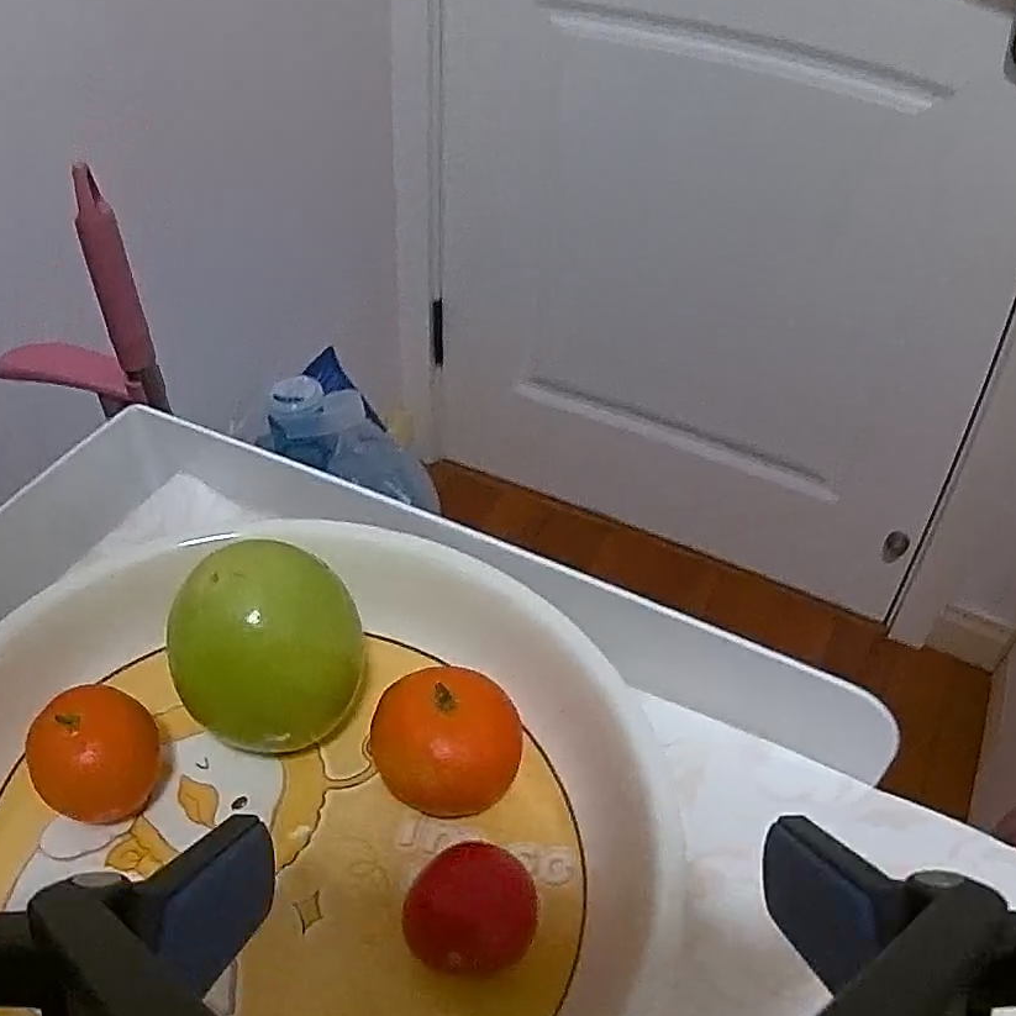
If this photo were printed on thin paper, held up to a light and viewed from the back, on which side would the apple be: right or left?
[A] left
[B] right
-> [B] right
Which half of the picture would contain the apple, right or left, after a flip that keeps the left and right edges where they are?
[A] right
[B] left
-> [B] left
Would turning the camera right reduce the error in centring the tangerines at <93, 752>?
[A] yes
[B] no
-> [B] no
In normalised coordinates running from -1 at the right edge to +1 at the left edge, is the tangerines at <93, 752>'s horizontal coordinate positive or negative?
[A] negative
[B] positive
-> [B] positive
